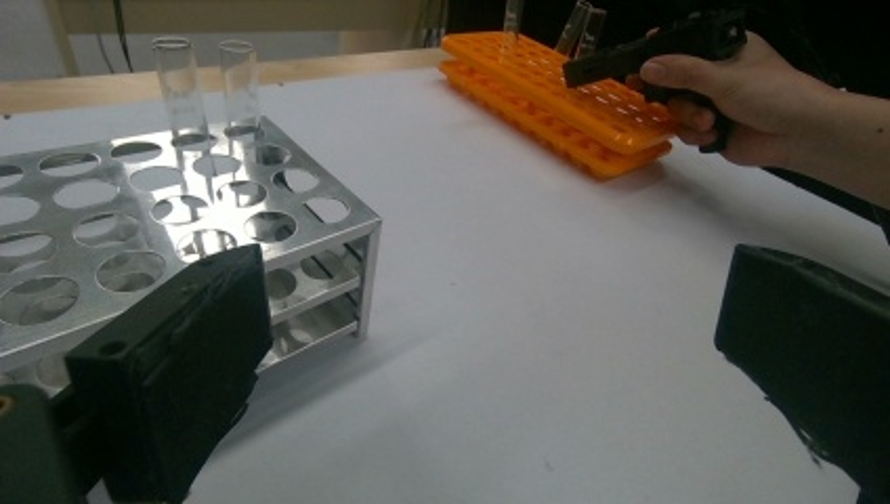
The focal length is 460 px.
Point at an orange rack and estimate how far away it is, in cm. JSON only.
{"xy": [595, 120], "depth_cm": 39.0}
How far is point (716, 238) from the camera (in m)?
0.372
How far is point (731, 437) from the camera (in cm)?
22.7
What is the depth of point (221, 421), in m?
0.072
